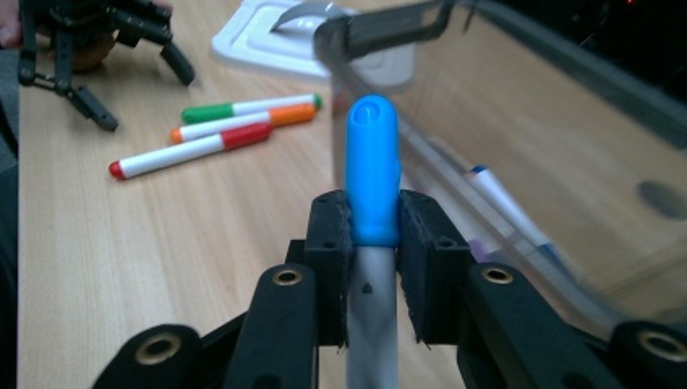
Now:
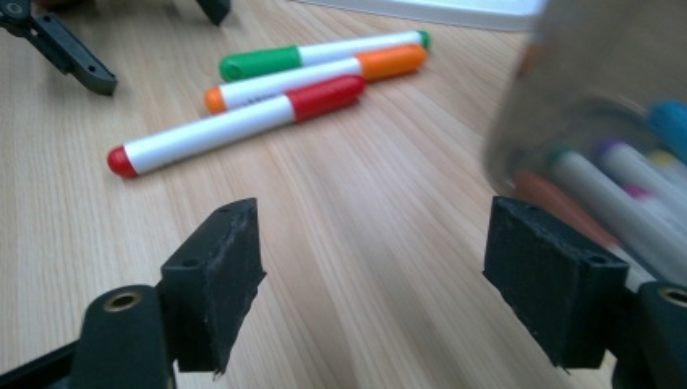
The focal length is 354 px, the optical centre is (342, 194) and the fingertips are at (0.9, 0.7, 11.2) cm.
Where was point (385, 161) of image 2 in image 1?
[278, 176]
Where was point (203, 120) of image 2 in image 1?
[167, 148]
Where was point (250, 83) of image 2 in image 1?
[199, 126]
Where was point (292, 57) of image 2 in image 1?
[227, 110]
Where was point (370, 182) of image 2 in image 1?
[265, 187]
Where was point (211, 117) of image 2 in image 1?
[173, 146]
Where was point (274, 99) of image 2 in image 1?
[213, 136]
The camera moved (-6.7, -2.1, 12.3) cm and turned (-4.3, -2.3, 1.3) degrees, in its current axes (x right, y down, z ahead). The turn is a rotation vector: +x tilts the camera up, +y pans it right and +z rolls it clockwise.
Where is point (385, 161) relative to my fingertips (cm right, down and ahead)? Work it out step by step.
In image 1: (278, 176)
Lens distortion: small
With the camera's turn undone = (278, 176) rotated by (4.3, 2.3, -1.3) degrees = (292, 151)
Shift in x = 292 − 385 = -93 px
Pixels from centre = 292 − 342 = -50 px
Depth = (focal length × move right − pixels from centre × move ahead) ÷ shift = (354 × (-6.7) − (-50) × 12.3) ÷ (-93) = (-2371.8 − (-615)) ÷ (-93) = -1756.8 ÷ (-93) = 18.9 cm
Right of the camera = (x − centre x) × depth ÷ focal length = (385 − 342) × 18.9 ÷ 354 = 2.3 cm
Down from the camera = (y − centre y) × depth ÷ focal length = (161 − 194) × 18.9 ÷ 354 = -1.8 cm
From the fingertips = (right, down, depth) − fingertips = (2.3, -1.8, 18.9) − (0.9, 0.7, 11.2) = (1.4, -2.5, 7.7) cm
Between the fingers? no
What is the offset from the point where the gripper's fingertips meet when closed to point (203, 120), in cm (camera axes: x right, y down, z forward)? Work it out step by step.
In image 1: (167, 148)
Lens distortion: small
With the camera's turn undone = (167, 148) rotated by (4.3, 2.3, -1.3) degrees = (181, 126)
Shift in x = 181 − 203 = -22 px
Pixels from centre = 181 − 342 = -161 px
Depth = (focal length × move right − pixels from centre × move ahead) ÷ shift = (354 × (-6.7) − (-161) × 12.3) ÷ (-22) = (-2371.8 − (-1980.3)) ÷ (-22) = -391.5 ÷ (-22) = 17.8 cm
Right of the camera = (x − centre x) × depth ÷ focal length = (203 − 342) × 17.8 ÷ 354 = -7.0 cm
Down from the camera = (y − centre y) × depth ÷ focal length = (120 − 194) × 17.8 ÷ 354 = -3.7 cm
From the fingertips = (right, down, depth) − fingertips = (-7.0, -3.7, 17.8) − (0.9, 0.7, 11.2) = (-7.9, -4.4, 6.6) cm
Between the fingers? no
